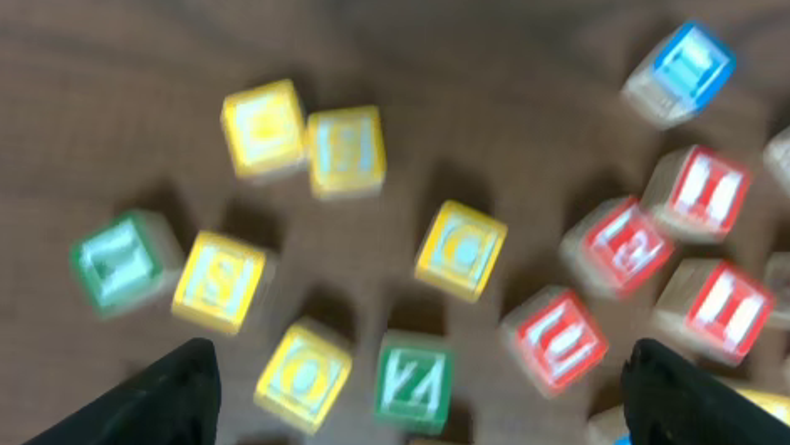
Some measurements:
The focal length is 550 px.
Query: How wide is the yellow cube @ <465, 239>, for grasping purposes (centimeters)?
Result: About 2.9 cm, judging by the image.
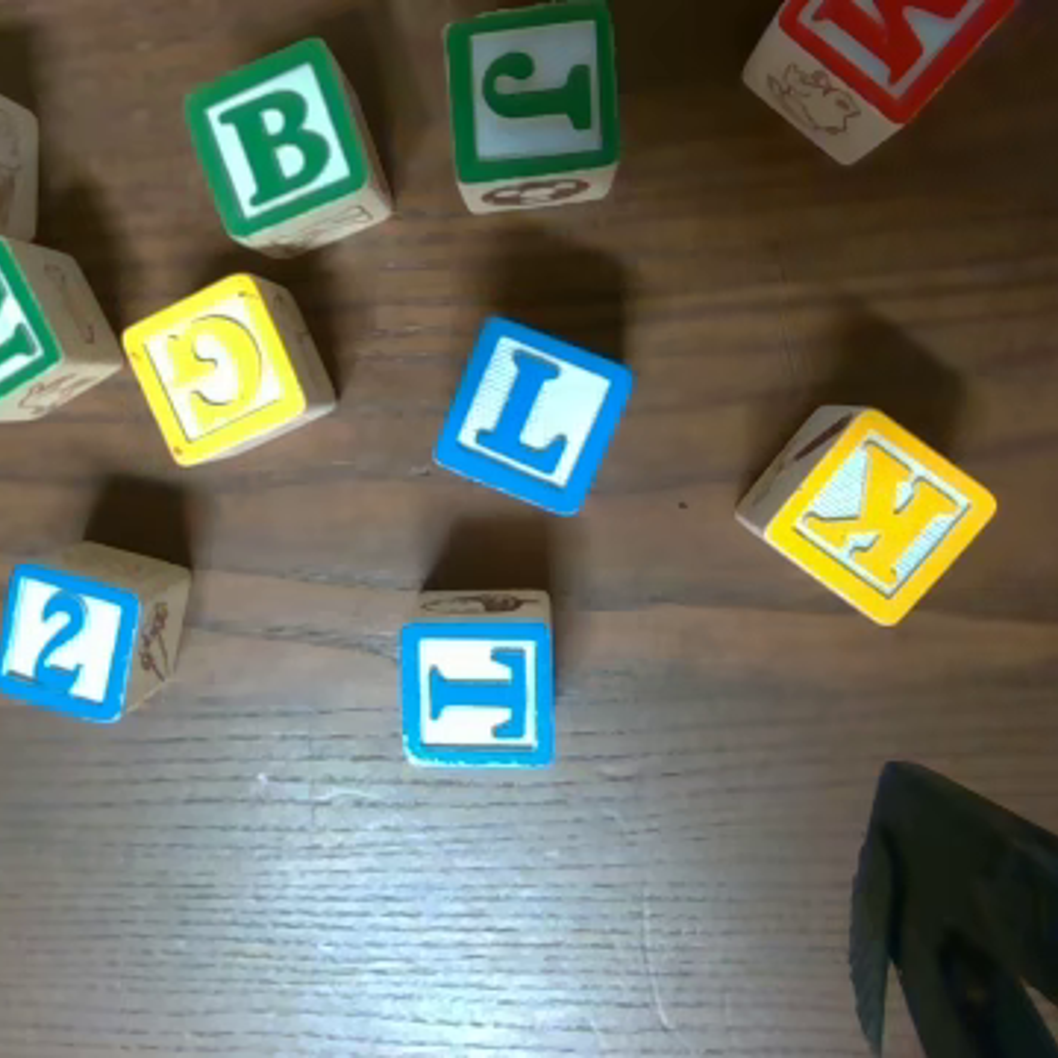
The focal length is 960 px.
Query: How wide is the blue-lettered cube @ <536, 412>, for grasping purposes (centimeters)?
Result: About 2.9 cm, judging by the image.
